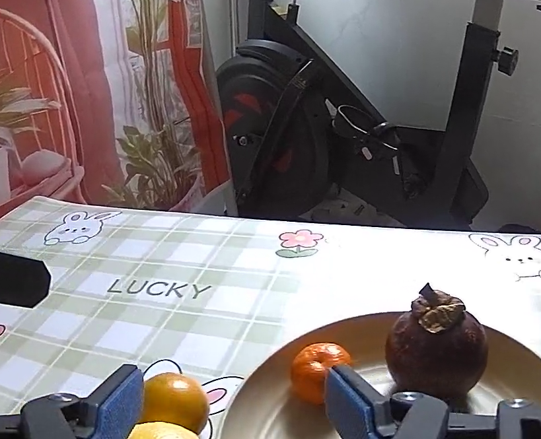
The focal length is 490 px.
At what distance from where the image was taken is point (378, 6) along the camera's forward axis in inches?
49.08

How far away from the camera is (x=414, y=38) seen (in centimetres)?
122.0

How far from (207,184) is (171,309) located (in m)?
0.894

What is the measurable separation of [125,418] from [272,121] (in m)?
1.166

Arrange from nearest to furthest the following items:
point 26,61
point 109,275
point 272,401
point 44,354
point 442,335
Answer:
point 442,335
point 272,401
point 44,354
point 109,275
point 26,61

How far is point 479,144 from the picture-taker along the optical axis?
47.81 inches

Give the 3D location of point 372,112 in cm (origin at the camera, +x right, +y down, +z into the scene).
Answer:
(22.8, -23.7, 106.5)

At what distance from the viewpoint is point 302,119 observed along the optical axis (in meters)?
1.195

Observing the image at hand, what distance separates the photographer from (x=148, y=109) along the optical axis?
1.032 m

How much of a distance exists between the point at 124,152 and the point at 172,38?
315 millimetres

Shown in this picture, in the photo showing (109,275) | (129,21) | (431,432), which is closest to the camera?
(431,432)

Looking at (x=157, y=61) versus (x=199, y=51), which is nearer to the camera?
(x=157, y=61)

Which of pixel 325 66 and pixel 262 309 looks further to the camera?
pixel 325 66

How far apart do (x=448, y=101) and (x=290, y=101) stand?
0.427m

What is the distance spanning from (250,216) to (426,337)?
1.206 meters

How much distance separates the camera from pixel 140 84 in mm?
989

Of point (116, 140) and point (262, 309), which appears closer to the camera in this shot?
point (262, 309)

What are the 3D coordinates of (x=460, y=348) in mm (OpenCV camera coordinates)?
(101, 66, 241)

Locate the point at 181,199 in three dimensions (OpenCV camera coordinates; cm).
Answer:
(-20.7, -4.8, 115.4)

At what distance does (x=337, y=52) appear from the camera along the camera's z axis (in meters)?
1.381

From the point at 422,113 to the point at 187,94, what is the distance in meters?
0.626

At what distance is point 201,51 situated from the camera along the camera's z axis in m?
1.181

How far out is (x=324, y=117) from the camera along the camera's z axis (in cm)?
118.6
